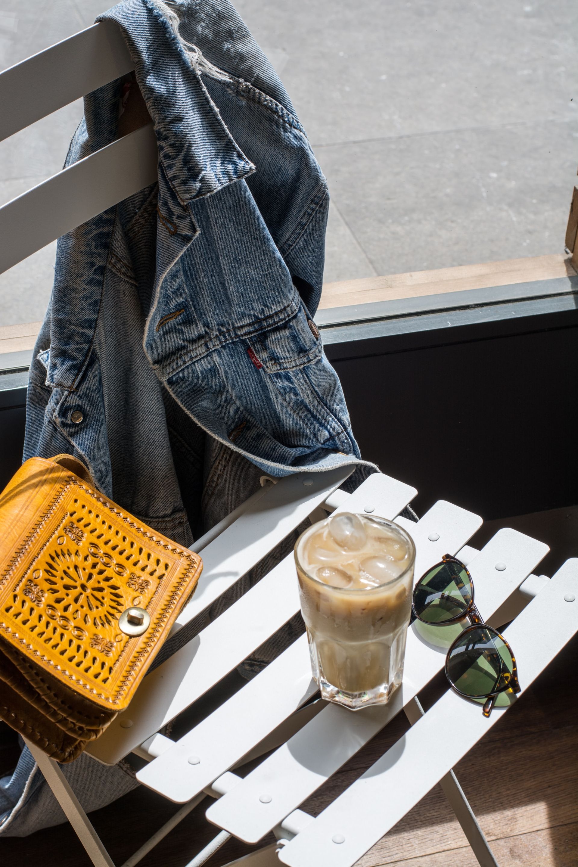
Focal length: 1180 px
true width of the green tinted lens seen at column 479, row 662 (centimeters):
4.9
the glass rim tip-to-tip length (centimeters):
8.1
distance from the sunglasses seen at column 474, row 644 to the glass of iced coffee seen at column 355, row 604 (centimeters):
13.2
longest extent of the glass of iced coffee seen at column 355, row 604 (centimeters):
13.2
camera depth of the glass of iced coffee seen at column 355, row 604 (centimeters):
78.7
